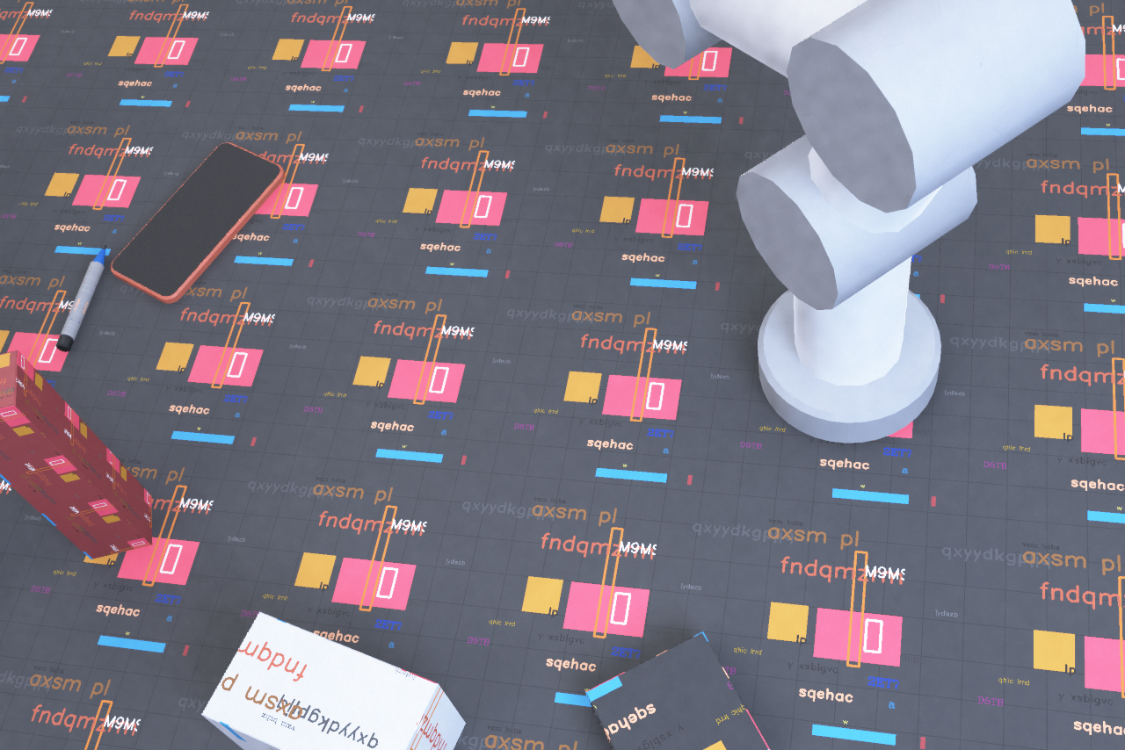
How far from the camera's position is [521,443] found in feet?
3.062

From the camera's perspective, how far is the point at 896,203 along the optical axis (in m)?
0.622

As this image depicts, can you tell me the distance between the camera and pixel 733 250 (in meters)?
0.990

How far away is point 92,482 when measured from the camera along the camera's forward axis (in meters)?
0.858

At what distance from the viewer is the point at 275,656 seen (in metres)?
0.797

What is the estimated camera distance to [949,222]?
0.756 meters

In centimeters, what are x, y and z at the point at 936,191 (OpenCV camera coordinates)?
(19.0, -9.4, 69.9)

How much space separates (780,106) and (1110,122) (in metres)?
0.238

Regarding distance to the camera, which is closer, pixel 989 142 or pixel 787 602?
pixel 989 142

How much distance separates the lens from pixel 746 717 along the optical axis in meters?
0.787

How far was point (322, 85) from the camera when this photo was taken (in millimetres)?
1141

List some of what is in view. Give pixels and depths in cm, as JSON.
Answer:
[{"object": "pen", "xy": [81, 302], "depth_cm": 104.5}]

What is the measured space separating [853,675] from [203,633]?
16.34 inches

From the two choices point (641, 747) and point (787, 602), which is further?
point (787, 602)

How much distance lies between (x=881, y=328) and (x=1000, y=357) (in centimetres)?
13.1

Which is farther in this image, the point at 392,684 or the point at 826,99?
the point at 392,684

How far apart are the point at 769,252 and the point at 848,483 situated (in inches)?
7.05

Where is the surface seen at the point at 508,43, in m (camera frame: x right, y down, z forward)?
(-0.045, -0.274, 1.133)
